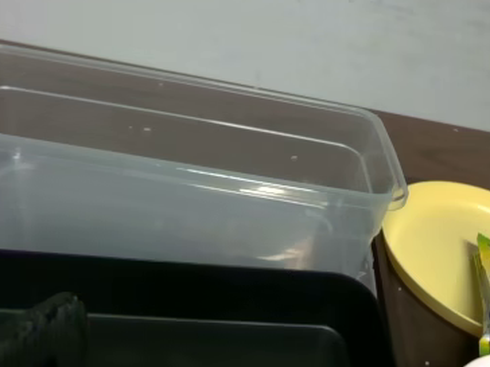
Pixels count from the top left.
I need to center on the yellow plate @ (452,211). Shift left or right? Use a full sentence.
The lateral correction needed for the yellow plate @ (452,211) is to the right.
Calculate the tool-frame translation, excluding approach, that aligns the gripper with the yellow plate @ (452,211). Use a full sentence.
Move the gripper 16.0 centimeters to the right and 15.8 centimeters down.
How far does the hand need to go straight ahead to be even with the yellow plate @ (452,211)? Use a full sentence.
Projected onto the approach axis, the distance from the fingertips to the yellow plate @ (452,211) comes to 28.5 centimeters.
